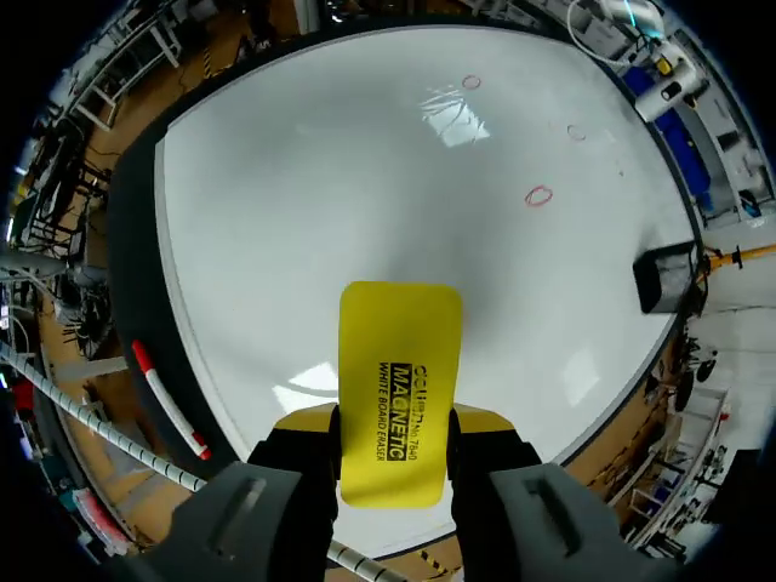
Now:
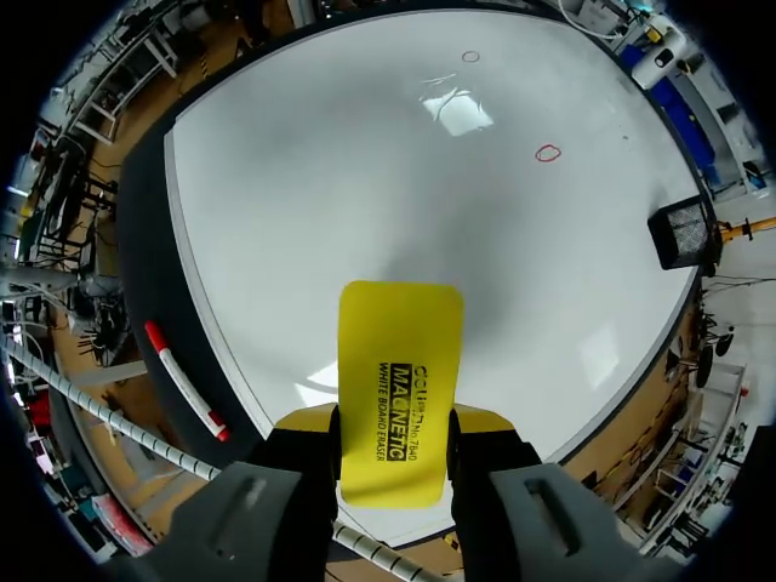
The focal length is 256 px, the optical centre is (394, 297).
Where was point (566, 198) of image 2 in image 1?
[557, 224]
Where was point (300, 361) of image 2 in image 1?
[282, 364]
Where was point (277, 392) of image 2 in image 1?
[254, 395]
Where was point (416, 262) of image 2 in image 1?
hidden
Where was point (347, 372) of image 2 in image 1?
moved
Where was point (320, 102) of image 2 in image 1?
[321, 107]
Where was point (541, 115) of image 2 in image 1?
[542, 138]
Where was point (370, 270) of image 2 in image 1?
hidden
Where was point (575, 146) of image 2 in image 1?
[572, 171]
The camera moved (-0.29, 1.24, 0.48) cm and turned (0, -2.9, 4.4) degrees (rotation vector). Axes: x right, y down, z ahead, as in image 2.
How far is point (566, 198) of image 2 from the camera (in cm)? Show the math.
In image 1: (557, 224)
Lens distortion: too large to triangulate
Depth ~ 18.8 cm
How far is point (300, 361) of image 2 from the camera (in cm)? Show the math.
In image 1: (282, 364)
Lens distortion: too large to triangulate
Depth ~ 17.8 cm
